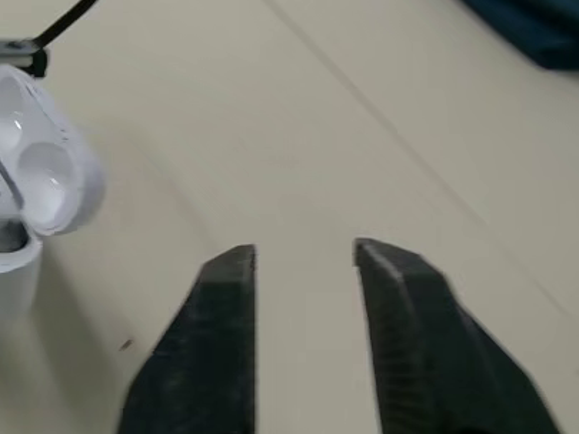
- point x=516, y=237 z-depth (millimetres): 357
- point x=559, y=67 camera depth (millimetres): 518
- estimated depth of point x=156, y=359 (millimetres): 70
- point x=79, y=142 depth from viewpoint (millimetres): 129
- direct distance point x=413, y=207–point x=559, y=67 (millimetres): 272
- foreground pick, point x=413, y=207 vs point x=25, y=159: point x=25, y=159
- measured depth of point x=388, y=259 (millimetres): 86
- true distance point x=156, y=359 to point x=25, y=159 (millimetres): 84
